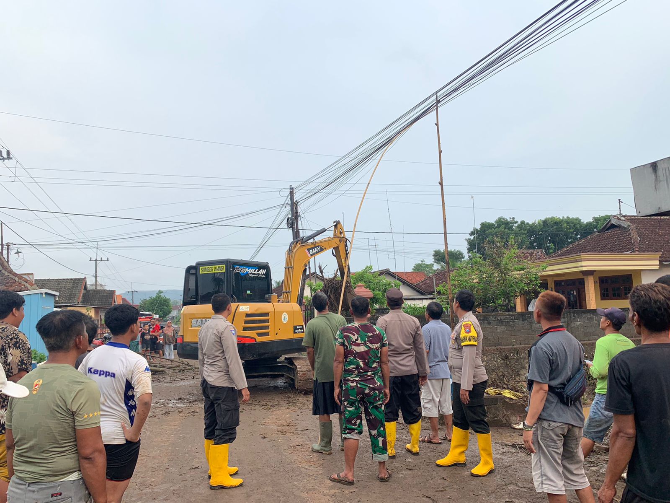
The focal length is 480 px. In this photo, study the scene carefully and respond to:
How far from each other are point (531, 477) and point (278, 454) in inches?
116

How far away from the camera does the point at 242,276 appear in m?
10.8

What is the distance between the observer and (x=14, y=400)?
2.59 m

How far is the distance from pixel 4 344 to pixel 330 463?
3.59 metres

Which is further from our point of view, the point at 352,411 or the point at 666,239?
the point at 666,239

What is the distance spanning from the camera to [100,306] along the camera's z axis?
4281 cm

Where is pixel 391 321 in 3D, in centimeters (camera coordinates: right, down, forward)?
(66, 82, 567)

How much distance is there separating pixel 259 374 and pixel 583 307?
15.6m

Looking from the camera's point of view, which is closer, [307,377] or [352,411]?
[352,411]

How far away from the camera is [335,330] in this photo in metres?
6.06

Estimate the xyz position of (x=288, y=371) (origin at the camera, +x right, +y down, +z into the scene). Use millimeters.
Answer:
(-1078, 2784, 11289)

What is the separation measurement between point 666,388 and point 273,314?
8.26 m

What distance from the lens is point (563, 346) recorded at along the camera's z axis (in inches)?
144

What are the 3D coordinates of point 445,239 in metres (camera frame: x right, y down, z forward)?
(1.98, -0.21, 8.68)

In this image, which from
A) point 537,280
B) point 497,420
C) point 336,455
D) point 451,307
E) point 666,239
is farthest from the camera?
point 666,239

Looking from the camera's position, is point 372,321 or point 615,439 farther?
point 372,321

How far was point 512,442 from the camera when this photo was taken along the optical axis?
20.8 ft

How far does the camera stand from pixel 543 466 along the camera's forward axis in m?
3.62

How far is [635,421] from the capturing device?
2.44 m

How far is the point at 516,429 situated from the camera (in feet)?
22.8

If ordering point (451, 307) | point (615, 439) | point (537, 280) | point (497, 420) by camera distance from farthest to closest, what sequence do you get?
point (537, 280) > point (451, 307) > point (497, 420) > point (615, 439)

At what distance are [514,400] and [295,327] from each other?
16.3 ft

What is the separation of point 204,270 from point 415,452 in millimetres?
6711
